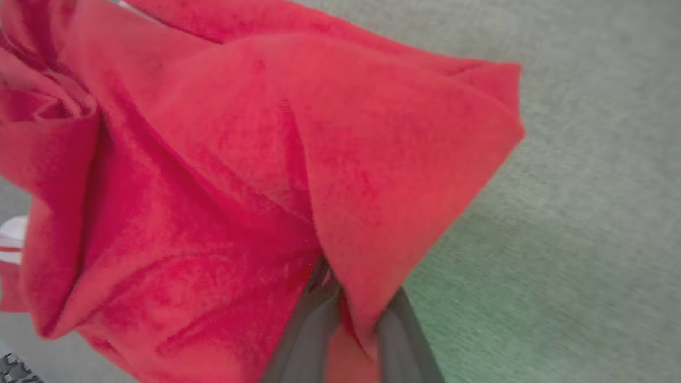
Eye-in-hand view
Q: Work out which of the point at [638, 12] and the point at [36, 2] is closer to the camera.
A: The point at [638, 12].
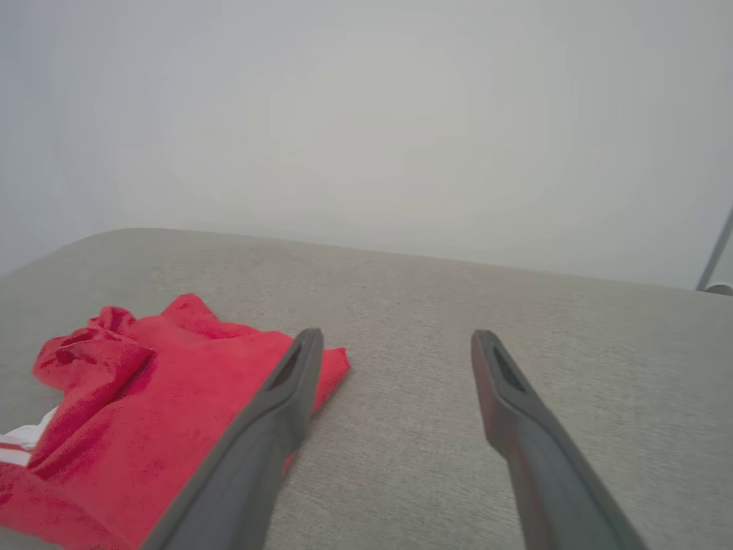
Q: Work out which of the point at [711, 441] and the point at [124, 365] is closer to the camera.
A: The point at [711, 441].
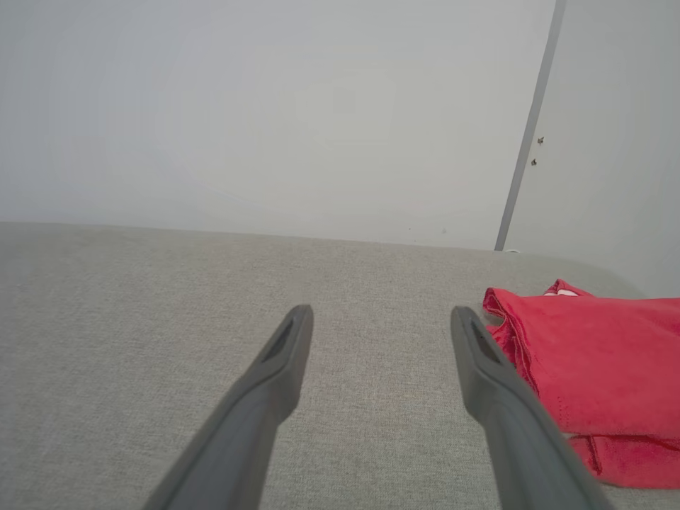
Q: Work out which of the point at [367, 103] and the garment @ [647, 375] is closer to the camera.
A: The garment @ [647, 375].
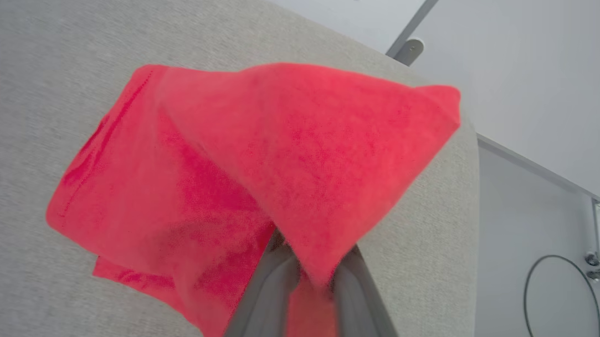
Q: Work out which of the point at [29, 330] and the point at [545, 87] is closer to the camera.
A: The point at [29, 330].
